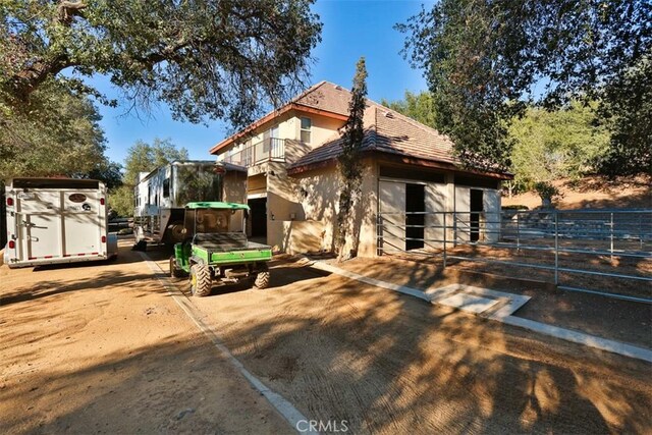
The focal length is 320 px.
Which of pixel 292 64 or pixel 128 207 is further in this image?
pixel 128 207

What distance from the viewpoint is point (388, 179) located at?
454 inches

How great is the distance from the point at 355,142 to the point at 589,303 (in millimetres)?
7140

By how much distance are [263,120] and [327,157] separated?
6749 mm

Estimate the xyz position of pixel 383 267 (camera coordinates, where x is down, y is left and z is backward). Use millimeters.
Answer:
(1480, -1706, -9539)

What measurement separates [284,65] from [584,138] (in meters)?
28.6

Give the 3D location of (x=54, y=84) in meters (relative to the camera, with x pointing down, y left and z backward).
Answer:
(-2.68, 5.45, -6.46)

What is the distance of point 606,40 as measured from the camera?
20.4 feet

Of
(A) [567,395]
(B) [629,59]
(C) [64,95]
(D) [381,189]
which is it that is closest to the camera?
(A) [567,395]

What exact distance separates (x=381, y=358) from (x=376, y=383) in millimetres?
648

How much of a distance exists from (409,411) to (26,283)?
10.1m

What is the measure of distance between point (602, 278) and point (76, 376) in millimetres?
9106

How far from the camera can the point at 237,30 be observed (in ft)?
24.8

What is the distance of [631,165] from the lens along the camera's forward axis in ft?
39.2

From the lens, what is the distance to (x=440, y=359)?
4.02 m

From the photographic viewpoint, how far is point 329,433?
2.66m

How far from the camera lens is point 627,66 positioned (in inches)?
254

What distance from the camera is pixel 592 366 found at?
12.2ft

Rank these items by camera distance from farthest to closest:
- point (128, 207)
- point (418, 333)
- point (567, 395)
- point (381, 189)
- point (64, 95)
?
point (128, 207) > point (381, 189) > point (64, 95) > point (418, 333) > point (567, 395)

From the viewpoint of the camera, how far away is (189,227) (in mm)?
8047

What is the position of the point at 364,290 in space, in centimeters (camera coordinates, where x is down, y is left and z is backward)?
(171, -89, -749)

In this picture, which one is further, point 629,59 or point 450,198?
point 450,198

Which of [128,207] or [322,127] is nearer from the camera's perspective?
[322,127]
